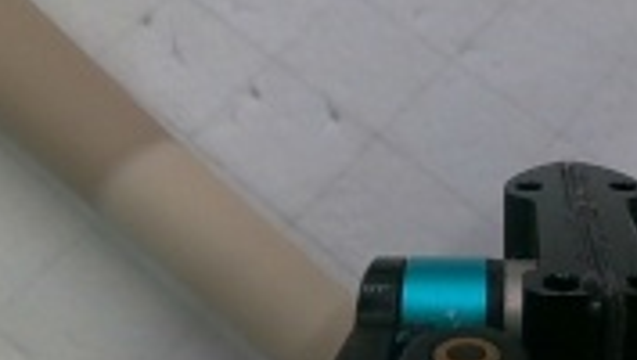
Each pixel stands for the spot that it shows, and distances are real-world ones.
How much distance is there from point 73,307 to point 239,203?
0.028m

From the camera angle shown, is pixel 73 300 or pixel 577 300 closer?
pixel 577 300

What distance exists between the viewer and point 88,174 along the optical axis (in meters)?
0.129

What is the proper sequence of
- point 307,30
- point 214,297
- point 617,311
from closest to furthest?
1. point 617,311
2. point 214,297
3. point 307,30

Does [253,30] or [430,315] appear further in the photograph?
[253,30]

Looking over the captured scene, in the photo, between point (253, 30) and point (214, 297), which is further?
point (253, 30)

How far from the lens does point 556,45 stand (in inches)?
5.23

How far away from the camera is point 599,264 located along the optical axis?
0.075 meters

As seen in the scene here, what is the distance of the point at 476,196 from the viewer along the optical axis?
0.123m

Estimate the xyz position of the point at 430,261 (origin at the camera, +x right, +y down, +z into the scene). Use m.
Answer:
(0.012, 0.009, 0.082)

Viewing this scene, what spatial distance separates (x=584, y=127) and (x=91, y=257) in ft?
0.263

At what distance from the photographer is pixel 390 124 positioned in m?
0.131

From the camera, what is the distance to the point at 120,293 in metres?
0.125

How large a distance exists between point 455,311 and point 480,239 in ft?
0.145

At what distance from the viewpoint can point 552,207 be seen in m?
0.085

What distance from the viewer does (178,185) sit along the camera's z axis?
125mm

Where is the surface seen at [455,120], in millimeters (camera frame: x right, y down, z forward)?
(23, -10, 129)

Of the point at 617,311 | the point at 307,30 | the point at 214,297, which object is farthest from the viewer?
the point at 307,30

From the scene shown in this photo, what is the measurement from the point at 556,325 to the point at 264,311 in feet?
0.158

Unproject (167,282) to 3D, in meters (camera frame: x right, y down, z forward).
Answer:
(-0.022, 0.015, 0.125)

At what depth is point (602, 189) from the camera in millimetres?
87

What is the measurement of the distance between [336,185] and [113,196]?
0.033m
